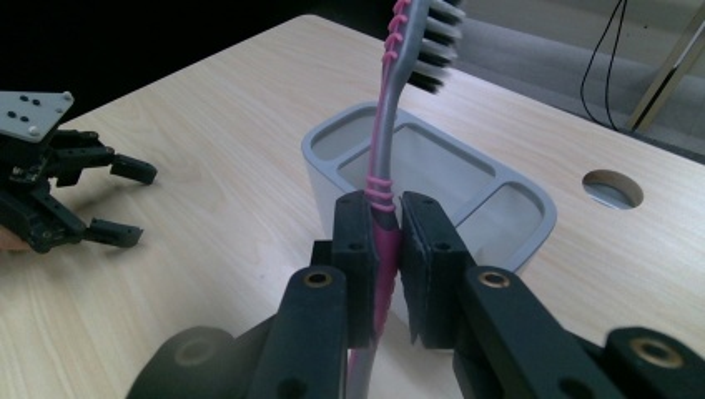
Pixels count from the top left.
**How long would a straight line from point 64,363 to point 60,371 be (mm)? A rough figure will do. Answer in JSON.**
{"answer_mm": 6}

**What's the distance from my viewpoint to point 458,313 (mm)? A rough figure will do. Answer in JSON.**
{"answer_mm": 77}

**Give the depth of point 469,45 relative to the camera. Report lengths in mm. A rough figure will do. Answer in JSON.**
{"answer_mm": 1717}

**What's the length of the vector from point 458,313 to point 167,301 (mm)? A rough figure will do. Answer in JSON.**
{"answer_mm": 288}

**Camera distance of point 167,301 (mm)? A rough figure will do. Answer in JSON.**
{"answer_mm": 297}

**Where along the depth axis is point 637,113, counting from the camera (mm)? A rough figure will do. Answer in JSON.**
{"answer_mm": 1269}

